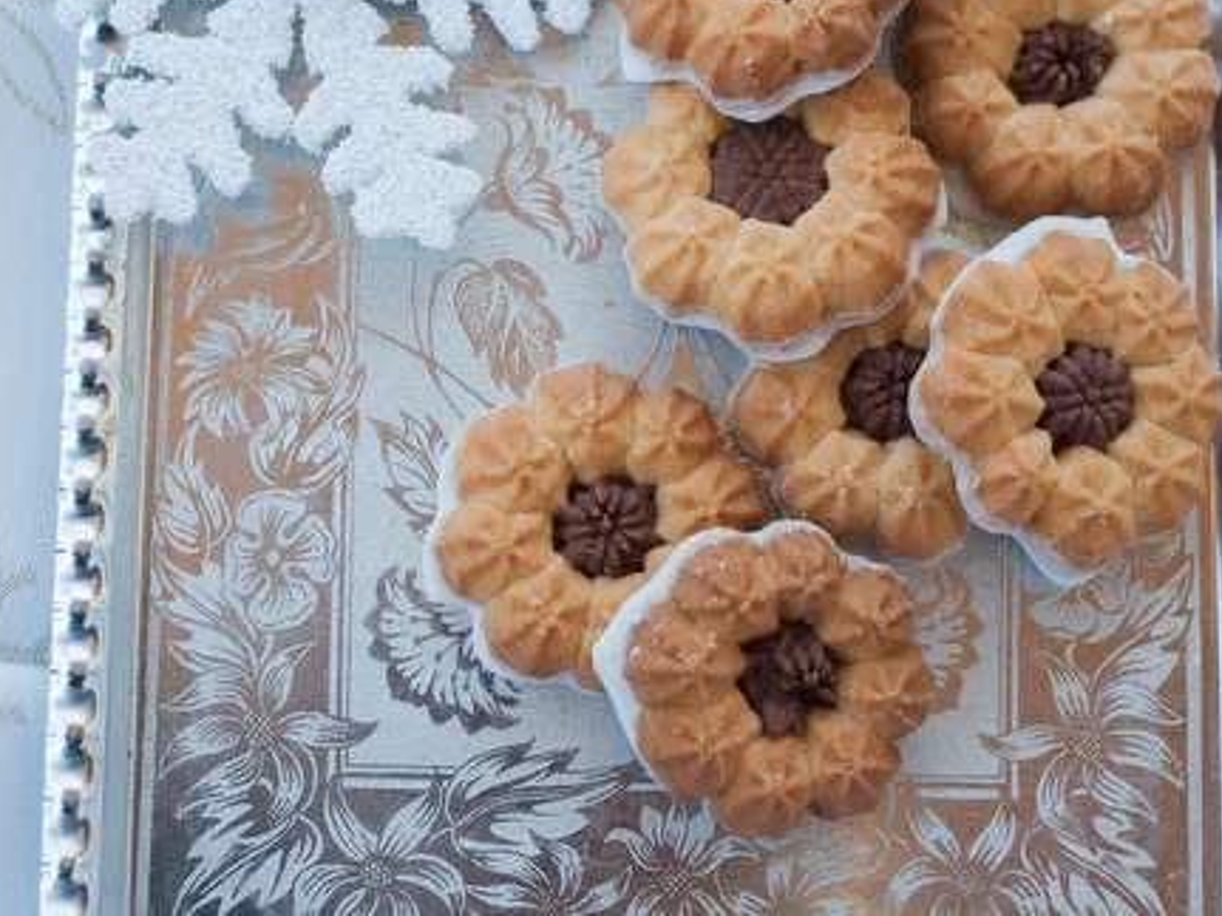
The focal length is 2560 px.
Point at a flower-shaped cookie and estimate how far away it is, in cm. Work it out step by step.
Position in the image: (1070, 395)
Opposite edges: (1030, 225), (1110, 557)
Size in pixels = √((1110 - 1030)² + (557 - 225)²) = 342 px
True size ≈ 5.5 cm
Distance from the camera = focal length · true size / size in pixels = 2560 · 5.5 / 342 = 41.2 cm
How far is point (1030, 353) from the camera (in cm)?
41.0
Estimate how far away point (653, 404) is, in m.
0.419
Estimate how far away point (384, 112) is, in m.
0.429
